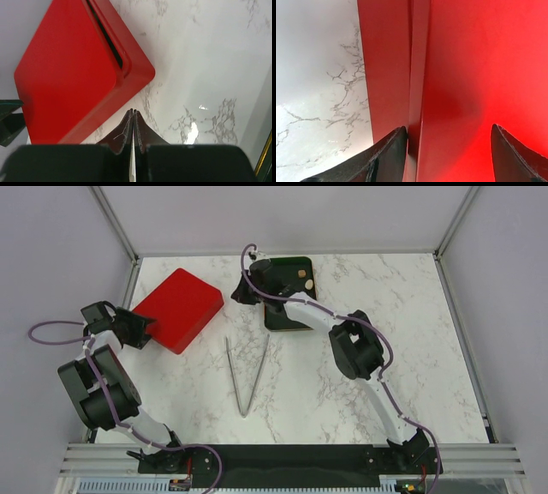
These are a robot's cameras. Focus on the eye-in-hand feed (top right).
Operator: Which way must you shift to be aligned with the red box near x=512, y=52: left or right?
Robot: right
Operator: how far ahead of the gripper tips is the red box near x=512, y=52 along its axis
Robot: around 0.038 metres
